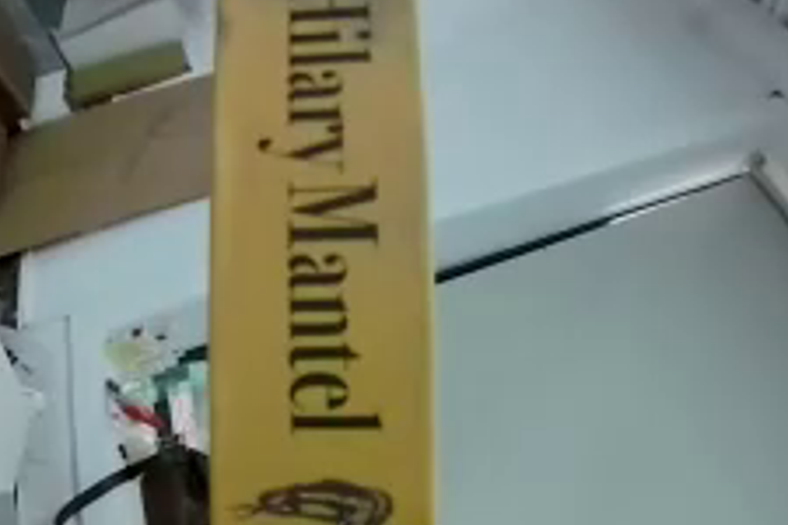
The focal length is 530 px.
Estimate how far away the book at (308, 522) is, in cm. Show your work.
True size ≈ 3.8 cm
Edge pixels: (210, 524), (434, 520)
Size in pixels = sqrt((434 - 210)^2 + (524 - 520)^2) = 224 px
Depth = focal length * true size / size in pixels = 530 * 3.8 / 224 = 9.0 cm
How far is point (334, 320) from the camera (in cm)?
8.7
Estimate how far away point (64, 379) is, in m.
1.322
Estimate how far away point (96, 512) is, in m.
1.151
